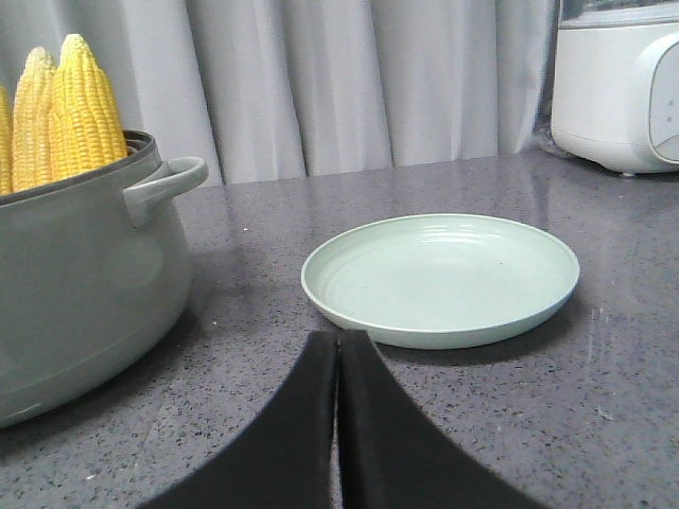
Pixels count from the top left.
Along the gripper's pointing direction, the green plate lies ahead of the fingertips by 28.2 centimeters.
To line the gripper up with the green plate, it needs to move 8.6 centimeters right.
